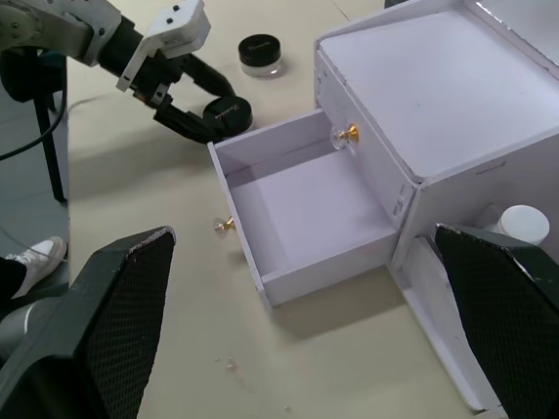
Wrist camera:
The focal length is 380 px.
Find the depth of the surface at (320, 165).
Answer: ~0.368 metres.
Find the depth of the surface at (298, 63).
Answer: ~0.479 metres.
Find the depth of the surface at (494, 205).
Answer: ~0.258 metres.
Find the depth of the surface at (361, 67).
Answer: ~0.281 metres.
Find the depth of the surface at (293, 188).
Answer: ~0.361 metres.
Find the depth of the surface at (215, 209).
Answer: ~0.362 metres.
